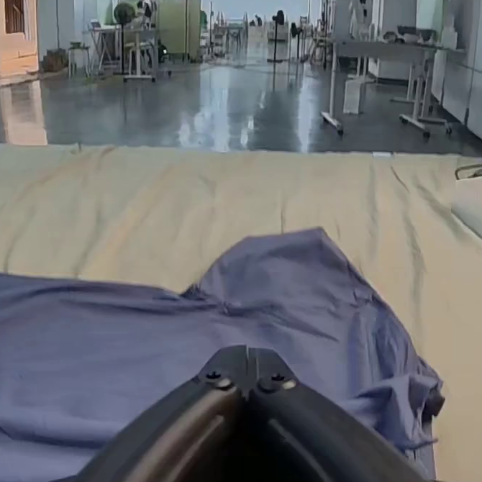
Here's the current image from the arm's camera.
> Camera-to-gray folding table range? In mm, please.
3132 mm
